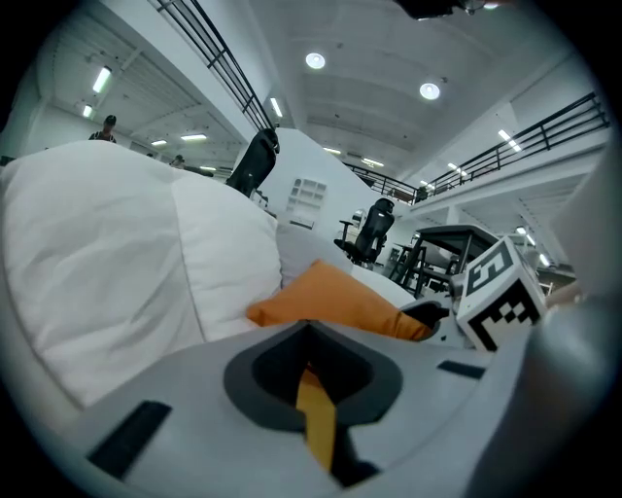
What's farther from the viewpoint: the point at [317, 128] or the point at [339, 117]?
The point at [317, 128]

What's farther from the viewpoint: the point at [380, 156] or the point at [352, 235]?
The point at [380, 156]

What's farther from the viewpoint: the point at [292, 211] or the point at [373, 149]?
The point at [373, 149]

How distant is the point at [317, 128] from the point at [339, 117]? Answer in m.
1.56 metres

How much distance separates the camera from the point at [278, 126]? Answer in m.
4.33 metres

